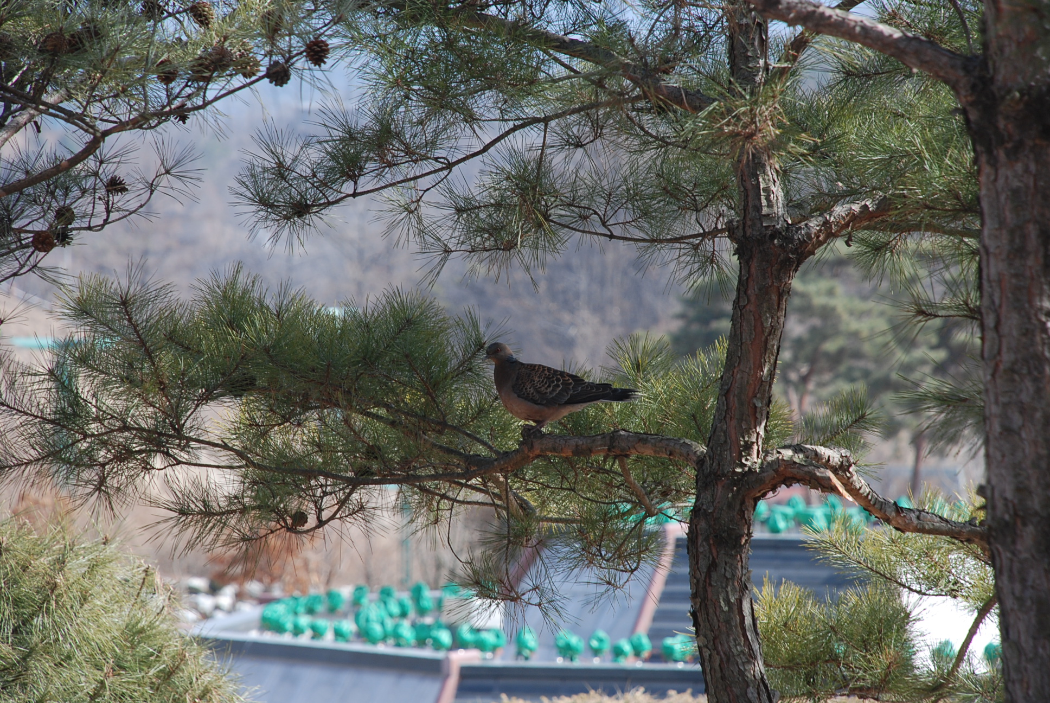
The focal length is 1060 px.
Determine whether the bird @ (545, 390) is narrower than 0.24 feet. Answer yes or no. no
What's the depth to the bird @ (545, 390)? 6.9 feet
